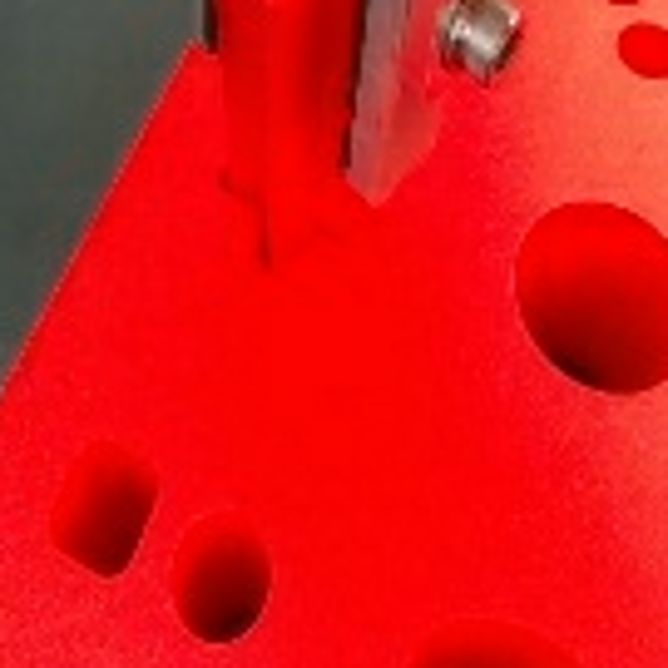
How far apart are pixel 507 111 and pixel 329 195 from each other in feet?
0.172

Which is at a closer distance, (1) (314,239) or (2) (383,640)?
(2) (383,640)

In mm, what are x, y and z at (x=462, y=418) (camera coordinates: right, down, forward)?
(24, 12, 151)

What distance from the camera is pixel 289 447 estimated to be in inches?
5.82

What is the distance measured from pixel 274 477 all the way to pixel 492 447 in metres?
0.040

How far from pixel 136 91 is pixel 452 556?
0.166 meters

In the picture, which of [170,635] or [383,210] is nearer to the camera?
[170,635]

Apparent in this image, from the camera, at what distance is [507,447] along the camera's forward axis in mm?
149

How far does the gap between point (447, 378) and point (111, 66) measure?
0.159m

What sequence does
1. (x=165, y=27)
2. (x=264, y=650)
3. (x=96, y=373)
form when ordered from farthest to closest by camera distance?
(x=165, y=27) → (x=96, y=373) → (x=264, y=650)

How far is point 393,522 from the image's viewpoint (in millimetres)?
143

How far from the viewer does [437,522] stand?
0.143 meters

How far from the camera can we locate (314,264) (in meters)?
0.164

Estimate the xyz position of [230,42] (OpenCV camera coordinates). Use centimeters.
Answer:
(-1.8, -3.8, 13.2)

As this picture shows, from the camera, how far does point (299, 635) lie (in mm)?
134

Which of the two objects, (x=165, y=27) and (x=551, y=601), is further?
(x=165, y=27)

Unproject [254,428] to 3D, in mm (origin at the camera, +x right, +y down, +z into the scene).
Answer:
(-15, 13, 150)

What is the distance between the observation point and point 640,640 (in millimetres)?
135

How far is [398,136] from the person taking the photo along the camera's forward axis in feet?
0.410

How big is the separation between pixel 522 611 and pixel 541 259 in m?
0.064

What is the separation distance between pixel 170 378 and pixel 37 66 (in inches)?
5.70

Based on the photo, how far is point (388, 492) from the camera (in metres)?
0.145

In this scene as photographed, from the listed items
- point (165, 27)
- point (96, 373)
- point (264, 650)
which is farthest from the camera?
point (165, 27)
